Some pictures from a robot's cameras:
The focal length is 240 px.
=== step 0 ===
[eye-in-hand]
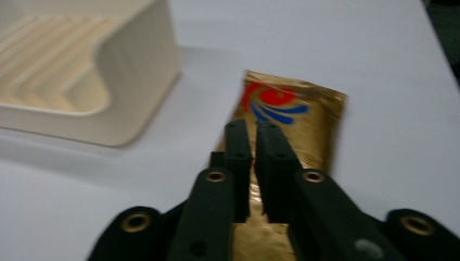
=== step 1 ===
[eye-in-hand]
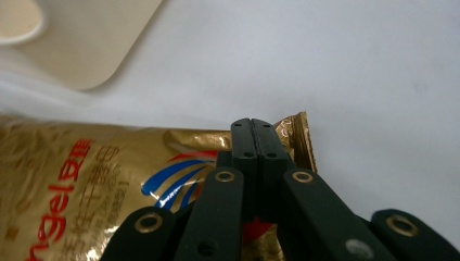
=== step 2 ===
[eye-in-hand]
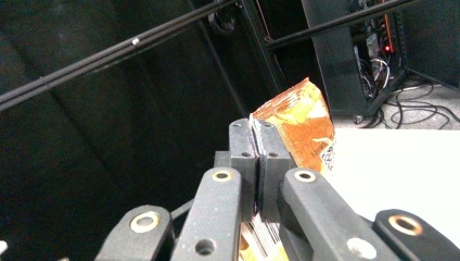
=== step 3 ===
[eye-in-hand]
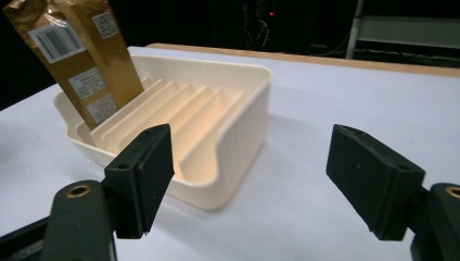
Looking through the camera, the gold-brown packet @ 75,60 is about 240 millimetres away.
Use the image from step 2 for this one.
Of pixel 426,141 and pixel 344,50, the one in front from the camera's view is pixel 426,141.
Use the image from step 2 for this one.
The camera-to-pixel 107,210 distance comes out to 1003 millimetres.
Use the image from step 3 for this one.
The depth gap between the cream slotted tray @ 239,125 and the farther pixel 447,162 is 42 millimetres.
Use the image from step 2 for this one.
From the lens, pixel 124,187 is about 1034 millimetres away.
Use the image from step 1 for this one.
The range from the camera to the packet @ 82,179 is 98 millimetres.
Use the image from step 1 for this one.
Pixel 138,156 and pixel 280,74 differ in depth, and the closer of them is pixel 138,156.
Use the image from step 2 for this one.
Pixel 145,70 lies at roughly 1053 millimetres from the camera.
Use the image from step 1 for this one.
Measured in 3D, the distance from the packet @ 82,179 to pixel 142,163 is 35 millimetres.
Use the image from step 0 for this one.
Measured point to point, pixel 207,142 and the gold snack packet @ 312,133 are 88 millimetres apart.
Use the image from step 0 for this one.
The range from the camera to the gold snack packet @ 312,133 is 191 millimetres.
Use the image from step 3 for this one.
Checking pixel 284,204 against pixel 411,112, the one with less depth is pixel 284,204.
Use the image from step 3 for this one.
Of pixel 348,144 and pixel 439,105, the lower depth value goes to pixel 348,144.
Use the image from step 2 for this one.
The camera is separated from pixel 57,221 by 908 millimetres.
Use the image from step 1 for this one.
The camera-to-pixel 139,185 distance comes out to 81 millimetres.
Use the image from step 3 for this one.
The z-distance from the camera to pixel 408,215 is 71 millimetres.
